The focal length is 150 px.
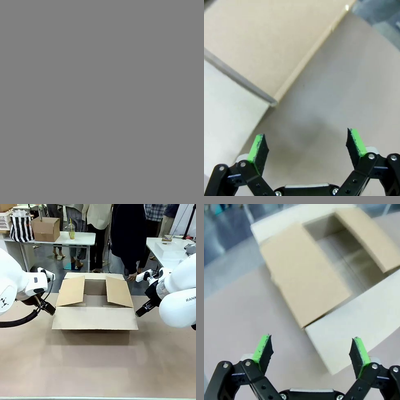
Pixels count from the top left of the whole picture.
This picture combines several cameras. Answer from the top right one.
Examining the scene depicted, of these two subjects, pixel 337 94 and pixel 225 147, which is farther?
pixel 337 94

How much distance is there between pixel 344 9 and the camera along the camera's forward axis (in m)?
0.15

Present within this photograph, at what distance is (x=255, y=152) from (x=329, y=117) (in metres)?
0.17

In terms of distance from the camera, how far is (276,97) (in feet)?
0.44

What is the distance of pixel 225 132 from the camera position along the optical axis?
13.3 centimetres

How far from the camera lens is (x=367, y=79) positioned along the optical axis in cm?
27.0

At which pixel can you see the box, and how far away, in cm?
(264, 45), 13.6 cm

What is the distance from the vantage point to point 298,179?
23.6 centimetres

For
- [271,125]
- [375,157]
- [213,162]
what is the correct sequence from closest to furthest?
[375,157] < [213,162] < [271,125]

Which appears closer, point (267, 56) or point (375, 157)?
point (375, 157)

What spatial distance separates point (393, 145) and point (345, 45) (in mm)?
230

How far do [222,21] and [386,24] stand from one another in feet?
5.43

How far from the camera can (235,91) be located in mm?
136

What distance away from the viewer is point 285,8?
141mm

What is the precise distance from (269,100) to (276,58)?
4.0 centimetres

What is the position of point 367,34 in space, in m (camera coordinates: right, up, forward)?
(0.142, 0.138, 0.283)

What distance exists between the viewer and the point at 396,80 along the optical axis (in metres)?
0.28

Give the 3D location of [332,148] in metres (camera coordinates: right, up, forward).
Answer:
(0.054, -0.089, 0.248)
